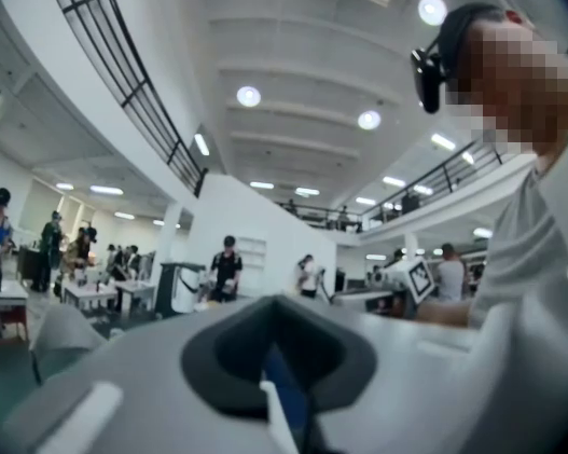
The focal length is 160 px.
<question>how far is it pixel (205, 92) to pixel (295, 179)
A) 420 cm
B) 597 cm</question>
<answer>B</answer>
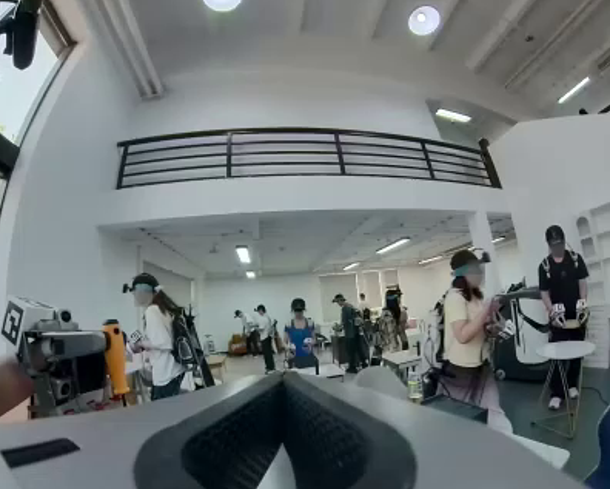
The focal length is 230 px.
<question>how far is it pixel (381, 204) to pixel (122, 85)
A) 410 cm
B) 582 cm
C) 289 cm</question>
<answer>A</answer>
